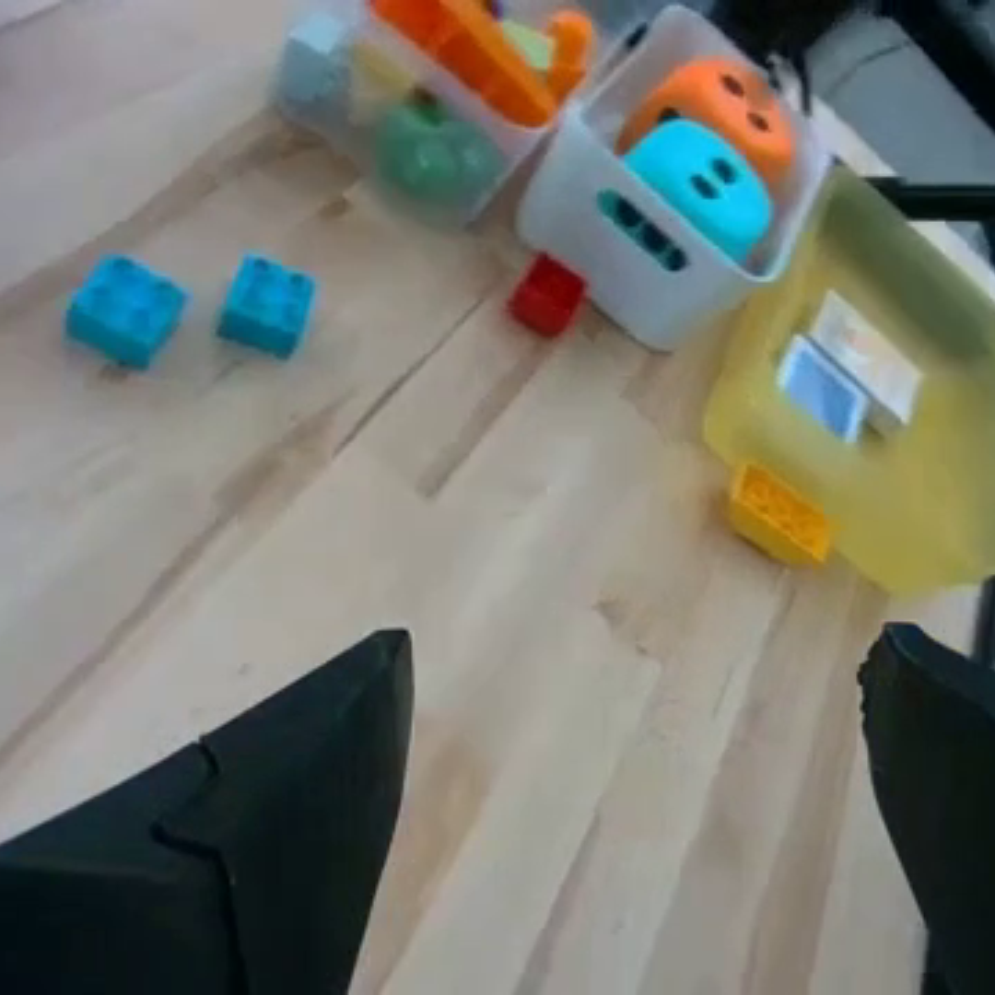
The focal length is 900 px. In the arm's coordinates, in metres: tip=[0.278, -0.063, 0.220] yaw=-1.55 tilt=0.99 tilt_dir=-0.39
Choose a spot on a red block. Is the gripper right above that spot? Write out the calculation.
Red block: at (551, 291)
Going straight down, the gripper lands at: (204, 883)
Gap right in the picture ~ 0.116 m
Gap up in the picture ~ 0.291 m
Picture right, in the arm's axes = (cos(yaw), sin(yaw)) = (cos(-1.55), sin(-1.55)) = (0.021, -1.000)
Picture up, in the arm's axes = (-sin(yaw), cos(yaw)) = (1.000, 0.021)
Move = gap right * picture right + gap up * picture up = 0.116 * (0.021, -1.000) + 0.291 * (1.000, 0.021) = (0.293, -0.110) m
Goal = tip + move = (0.278, -0.063) + (0.293, -0.110) = (0.571, -0.173) m
Distance to move = sqrt(0.293**2 + (-0.110)**2) = 0.313 m
Lined up (within 0.02 m)? 0.313 >= 0.02, so no
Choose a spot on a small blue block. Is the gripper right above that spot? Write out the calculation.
Small blue block: at (125, 308)
Going straight down, the gripper lands at: (204, 883)
Gap right in the picture ~ -0.069 m
Gap up in the picture ~ 0.194 m
Picture right, in the arm's axes = (cos(yaw), sin(yaw)) = (cos(-1.55), sin(-1.55)) = (0.021, -1.000)
Picture up, in the arm's axes = (-sin(yaw), cos(yaw)) = (1.000, 0.021)
Move = gap right * picture right + gap up * picture up = -0.069 * (0.021, -1.000) + 0.194 * (1.000, 0.021) = (0.193, 0.073) m
Goal = tip + move = (0.278, -0.063) + (0.193, 0.073) = (0.471, 0.010) m
Distance to move = sqrt(0.193**2 + 0.073**2) = 0.206 m
Lined up (within 0.02 m)? 0.206 >= 0.02, so no
